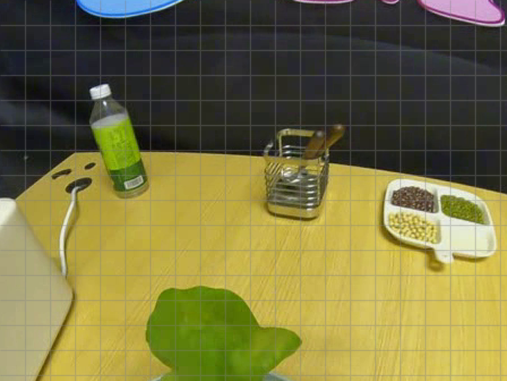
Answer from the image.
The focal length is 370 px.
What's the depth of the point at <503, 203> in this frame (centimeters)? 52.2 cm
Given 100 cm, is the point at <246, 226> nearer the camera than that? yep
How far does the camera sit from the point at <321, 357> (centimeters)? 30.3 cm
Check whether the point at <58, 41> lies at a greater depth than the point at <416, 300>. yep
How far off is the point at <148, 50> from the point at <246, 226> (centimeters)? 45.5 cm
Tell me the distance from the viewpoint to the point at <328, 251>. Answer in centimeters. 43.9 cm
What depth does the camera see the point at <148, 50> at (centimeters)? 66.7 cm
